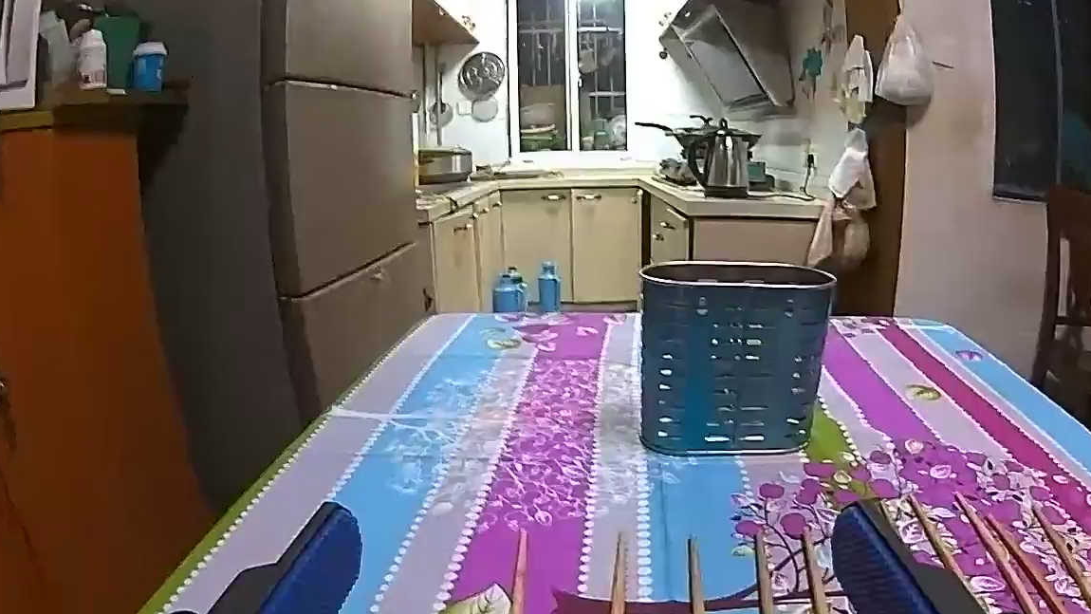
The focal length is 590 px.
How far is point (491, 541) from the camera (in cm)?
36.6
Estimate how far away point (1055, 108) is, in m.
1.486
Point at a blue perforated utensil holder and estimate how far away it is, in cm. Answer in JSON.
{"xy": [733, 337], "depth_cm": 43.3}
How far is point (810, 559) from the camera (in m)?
0.334
